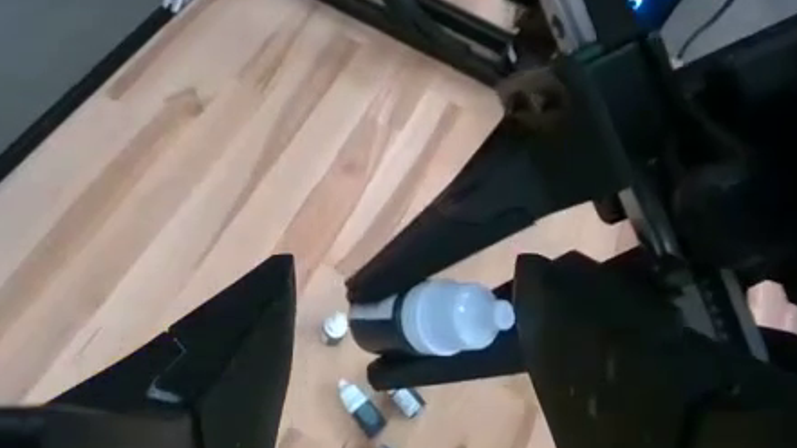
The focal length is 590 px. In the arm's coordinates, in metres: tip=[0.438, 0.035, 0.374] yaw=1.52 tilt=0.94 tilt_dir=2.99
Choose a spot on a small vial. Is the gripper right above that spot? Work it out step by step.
Small vial: pixel (362, 409)
Spot straight below the gripper: (378, 359)
Error right in the picture ≈ 0.040 m, ignoring height (the point only appears left of the landing spot because of the viewpoint)
Error up in the picture ≈ 0.057 m, ignoring height (the point only appears below the landing spot because of the viewpoint)
Picture right, in the arm's axes = (cos(yaw), sin(yaw)) = (cos(1.52), sin(1.52)) = (0.051, 0.999)
Picture up, in the arm's axes = (-sin(yaw), cos(yaw)) = (-0.999, 0.051)
Move = error right × picture right + error up × picture up = 0.040 × (0.051, 0.999) + 0.057 × (-0.999, 0.051) = (-0.055, 0.043) m
New position = tip + move = (0.438, 0.035) + (-0.055, 0.043) = (0.383, 0.078) m
Distance to move = √((-0.055)² + 0.043²) = 0.070 m
Lined up (within 0.02 m)? 0.070 ≥ 0.02, so no
